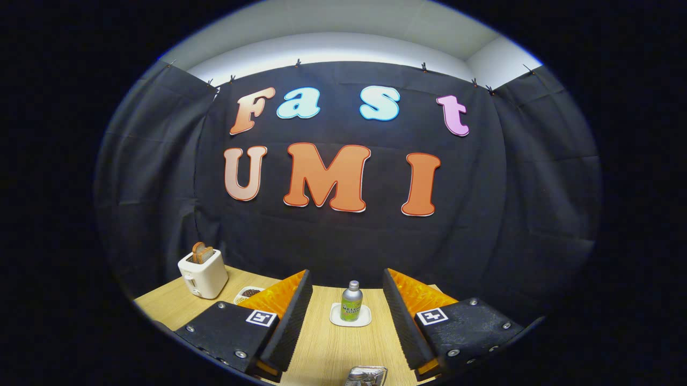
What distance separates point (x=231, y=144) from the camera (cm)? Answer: 78.8 centimetres
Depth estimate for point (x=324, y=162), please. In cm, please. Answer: 75.0 centimetres
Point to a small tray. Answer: (x=366, y=316)
